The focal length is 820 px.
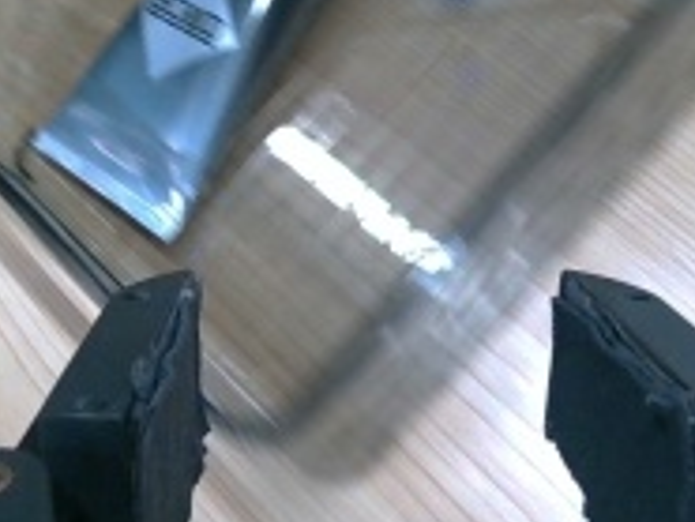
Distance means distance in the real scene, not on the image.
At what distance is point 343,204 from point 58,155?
89 millimetres

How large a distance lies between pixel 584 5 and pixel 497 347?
0.104 metres

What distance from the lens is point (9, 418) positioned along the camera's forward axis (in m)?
0.224

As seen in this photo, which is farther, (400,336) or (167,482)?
(400,336)

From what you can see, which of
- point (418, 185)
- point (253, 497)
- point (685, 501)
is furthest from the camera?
point (418, 185)

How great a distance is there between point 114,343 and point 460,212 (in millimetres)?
151

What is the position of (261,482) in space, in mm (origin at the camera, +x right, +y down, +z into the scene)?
(-22, 56, 204)

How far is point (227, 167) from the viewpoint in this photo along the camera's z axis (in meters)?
0.240

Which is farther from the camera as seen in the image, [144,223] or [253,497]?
[144,223]

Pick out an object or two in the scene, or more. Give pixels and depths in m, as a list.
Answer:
- bin wall (561,159): 0.222 m

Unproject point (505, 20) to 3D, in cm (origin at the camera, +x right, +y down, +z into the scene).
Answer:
(4.5, -7.0, 24.1)

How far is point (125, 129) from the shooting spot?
0.768ft

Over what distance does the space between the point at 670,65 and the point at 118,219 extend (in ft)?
0.527

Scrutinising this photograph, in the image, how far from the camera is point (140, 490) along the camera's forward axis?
2.76 inches

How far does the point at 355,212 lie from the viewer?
0.746 ft

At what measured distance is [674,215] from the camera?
21.1 centimetres

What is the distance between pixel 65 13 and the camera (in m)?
0.275

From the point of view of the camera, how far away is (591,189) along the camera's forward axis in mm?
217
